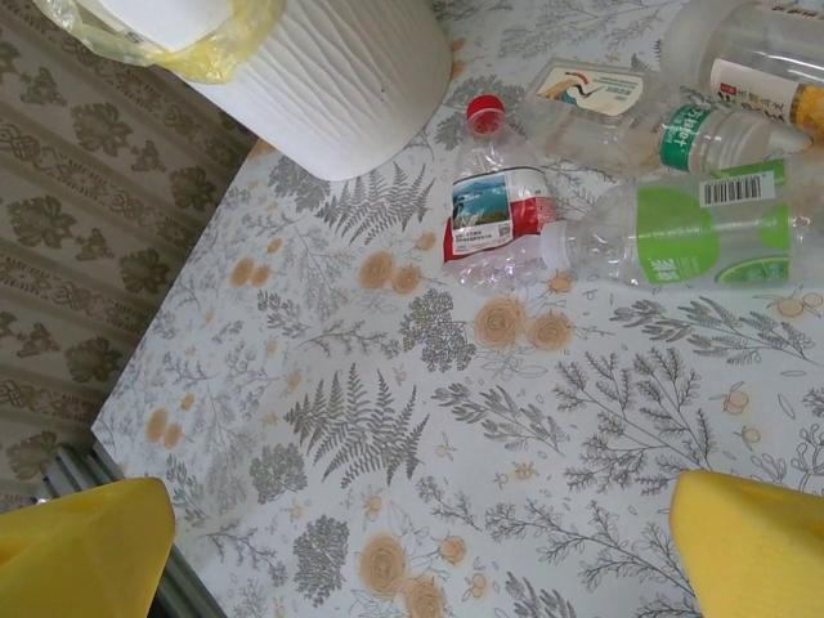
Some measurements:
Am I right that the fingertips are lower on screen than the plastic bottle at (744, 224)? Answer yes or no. Yes
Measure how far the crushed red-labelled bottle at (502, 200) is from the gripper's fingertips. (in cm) ~31.7 cm
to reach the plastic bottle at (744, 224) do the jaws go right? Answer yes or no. Yes
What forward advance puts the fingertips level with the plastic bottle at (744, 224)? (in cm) ~18.0 cm
